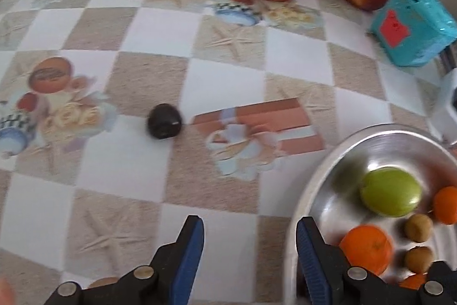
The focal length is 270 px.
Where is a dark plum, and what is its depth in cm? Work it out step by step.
Pixel: (165, 120)
Opposite edges: (146, 125), (182, 117)
Size in the image = sqrt((182 - 146)^2 + (125 - 117)^2) = 37 px
Physical size ≈ 2.5 cm
Depth = focal length * physical size / size in the image = 270 * 2.5 / 37 = 18.2 cm
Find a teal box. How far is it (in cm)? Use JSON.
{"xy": [413, 29], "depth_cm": 22.8}
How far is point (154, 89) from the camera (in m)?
0.199
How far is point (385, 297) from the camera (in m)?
0.062
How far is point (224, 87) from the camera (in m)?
0.212
